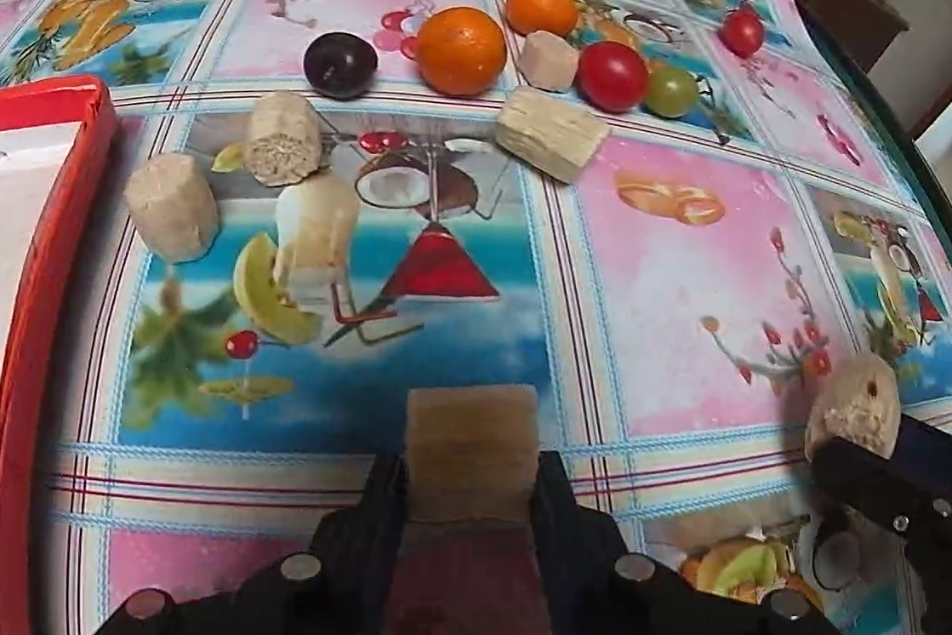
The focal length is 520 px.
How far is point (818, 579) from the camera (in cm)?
13.2
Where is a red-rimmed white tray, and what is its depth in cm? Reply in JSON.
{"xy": [48, 275], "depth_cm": 10.3}
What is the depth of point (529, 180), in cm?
17.8
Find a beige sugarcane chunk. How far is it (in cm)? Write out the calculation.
Pixel: (470, 445)
Edges: (403, 457), (538, 453)
Size in the image = √((538 - 403)² + (457 - 453)²) = 135 px
True size ≈ 2.7 cm
Distance from the camera = focal length × true size / size in the image = 520 × 2.7 / 135 = 10.4 cm
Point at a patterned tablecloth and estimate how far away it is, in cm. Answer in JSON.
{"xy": [686, 275], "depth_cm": 17.5}
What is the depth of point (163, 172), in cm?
12.1
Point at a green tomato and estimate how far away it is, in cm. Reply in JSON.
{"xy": [673, 89], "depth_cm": 20.1}
